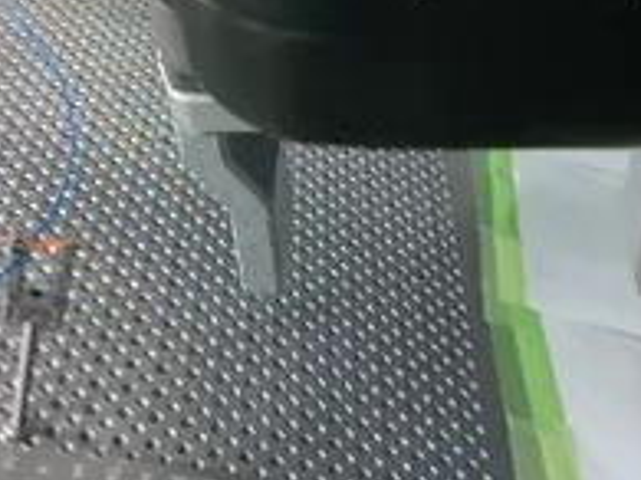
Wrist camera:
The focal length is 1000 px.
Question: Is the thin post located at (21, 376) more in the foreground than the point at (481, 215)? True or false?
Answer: true

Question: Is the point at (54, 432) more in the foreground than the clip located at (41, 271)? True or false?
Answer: false

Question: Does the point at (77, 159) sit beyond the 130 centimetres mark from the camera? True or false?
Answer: false

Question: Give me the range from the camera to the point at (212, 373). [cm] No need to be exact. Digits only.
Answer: 69

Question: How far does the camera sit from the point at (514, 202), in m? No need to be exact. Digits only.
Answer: 0.93

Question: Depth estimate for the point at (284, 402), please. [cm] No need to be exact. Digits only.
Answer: 69

